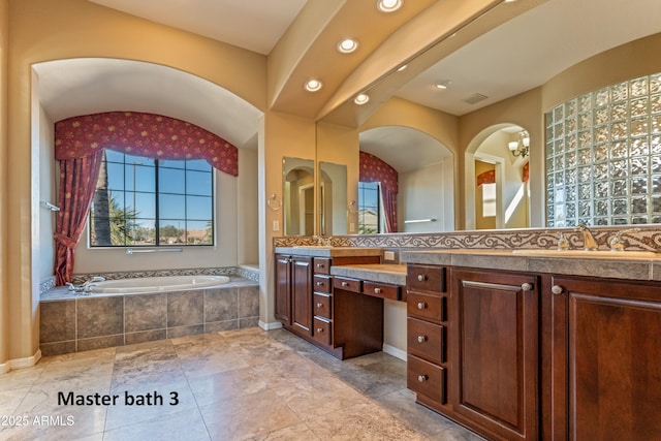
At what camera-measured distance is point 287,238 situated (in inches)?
145

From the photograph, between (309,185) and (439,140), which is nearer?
(439,140)

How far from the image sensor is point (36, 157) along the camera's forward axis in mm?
2738

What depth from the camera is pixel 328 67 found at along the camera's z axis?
3094 mm

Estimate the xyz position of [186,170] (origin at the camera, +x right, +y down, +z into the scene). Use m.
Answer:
(-2.07, -0.71, 4.69)

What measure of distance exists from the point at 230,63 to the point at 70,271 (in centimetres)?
300

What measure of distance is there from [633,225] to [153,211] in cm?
481

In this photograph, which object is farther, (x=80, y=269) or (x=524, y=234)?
(x=80, y=269)

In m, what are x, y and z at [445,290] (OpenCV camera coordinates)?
(0.61, 0.37, 1.72)

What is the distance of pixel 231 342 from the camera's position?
3170 millimetres

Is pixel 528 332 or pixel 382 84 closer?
pixel 528 332

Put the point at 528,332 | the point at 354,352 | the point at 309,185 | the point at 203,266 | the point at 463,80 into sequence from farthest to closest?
the point at 203,266 > the point at 309,185 > the point at 354,352 > the point at 463,80 > the point at 528,332

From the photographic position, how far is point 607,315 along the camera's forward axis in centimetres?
114

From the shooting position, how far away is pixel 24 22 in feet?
8.63

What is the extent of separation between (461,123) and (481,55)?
17.5 inches

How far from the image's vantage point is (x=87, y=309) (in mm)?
2971

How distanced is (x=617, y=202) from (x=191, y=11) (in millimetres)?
3476

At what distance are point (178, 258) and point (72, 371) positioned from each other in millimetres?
2072

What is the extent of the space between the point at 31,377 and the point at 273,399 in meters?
1.84

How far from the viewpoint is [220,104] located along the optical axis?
383 centimetres

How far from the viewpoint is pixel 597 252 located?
4.87ft

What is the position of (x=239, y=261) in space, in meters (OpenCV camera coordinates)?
(-1.35, 0.61, 4.81)

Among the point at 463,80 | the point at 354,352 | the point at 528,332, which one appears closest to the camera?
the point at 528,332
